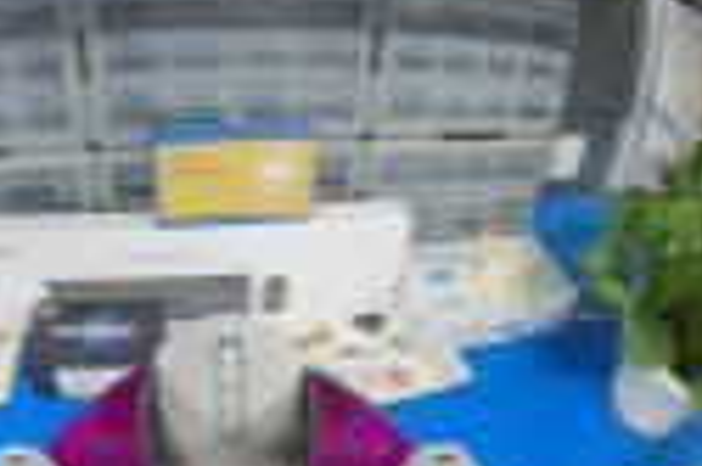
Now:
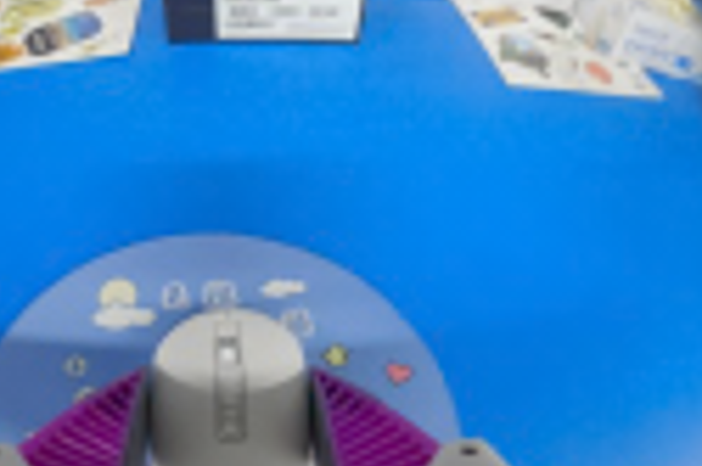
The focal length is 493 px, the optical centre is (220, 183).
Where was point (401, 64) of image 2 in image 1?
hidden
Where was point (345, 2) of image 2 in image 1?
hidden
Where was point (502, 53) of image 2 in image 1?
hidden
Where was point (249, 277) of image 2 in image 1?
out of view
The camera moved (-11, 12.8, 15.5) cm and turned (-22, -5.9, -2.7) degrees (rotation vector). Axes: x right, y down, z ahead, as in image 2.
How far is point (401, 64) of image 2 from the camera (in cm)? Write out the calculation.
Match in image 1: hidden, so can't triangulate
Depth ≈ 33.1 cm
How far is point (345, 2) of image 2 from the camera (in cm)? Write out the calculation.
Match in image 1: hidden, so can't triangulate
Depth ≈ 31.8 cm
